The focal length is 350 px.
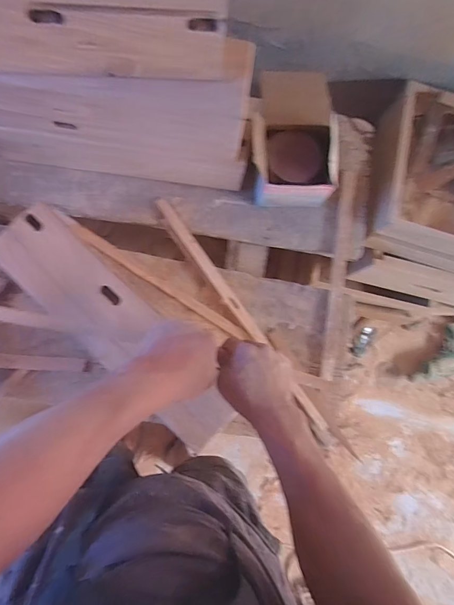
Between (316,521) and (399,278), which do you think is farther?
(399,278)

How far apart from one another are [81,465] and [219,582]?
0.489 ft

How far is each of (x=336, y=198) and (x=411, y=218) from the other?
0.569 feet

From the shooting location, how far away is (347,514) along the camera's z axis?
353mm

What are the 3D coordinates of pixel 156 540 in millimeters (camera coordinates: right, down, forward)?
(-68, 228, 331)

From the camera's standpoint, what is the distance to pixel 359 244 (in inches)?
27.75

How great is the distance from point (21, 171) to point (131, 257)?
0.27m

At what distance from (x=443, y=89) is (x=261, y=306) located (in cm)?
58.9

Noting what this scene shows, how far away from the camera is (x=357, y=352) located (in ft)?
4.26

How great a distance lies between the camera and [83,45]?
40.3cm

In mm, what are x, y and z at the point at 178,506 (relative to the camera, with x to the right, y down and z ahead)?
(-60, 252, 426)

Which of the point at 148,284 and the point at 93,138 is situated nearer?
the point at 93,138

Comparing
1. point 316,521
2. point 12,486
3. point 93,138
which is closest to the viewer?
point 12,486

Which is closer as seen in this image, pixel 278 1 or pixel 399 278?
pixel 278 1

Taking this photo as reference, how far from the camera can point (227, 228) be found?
70.1 centimetres

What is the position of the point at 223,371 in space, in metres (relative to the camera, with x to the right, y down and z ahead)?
(-0.004, 0.088, 0.440)

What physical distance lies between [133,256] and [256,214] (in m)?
0.26

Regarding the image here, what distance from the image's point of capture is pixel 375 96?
2.837ft

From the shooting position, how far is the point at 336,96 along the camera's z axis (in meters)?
0.94

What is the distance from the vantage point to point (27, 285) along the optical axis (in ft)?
1.73

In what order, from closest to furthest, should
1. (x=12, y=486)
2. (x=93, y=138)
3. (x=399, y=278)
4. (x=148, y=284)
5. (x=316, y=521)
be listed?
(x=12, y=486)
(x=316, y=521)
(x=93, y=138)
(x=148, y=284)
(x=399, y=278)

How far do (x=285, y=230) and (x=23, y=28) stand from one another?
0.49 m

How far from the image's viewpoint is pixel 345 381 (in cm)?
135.1
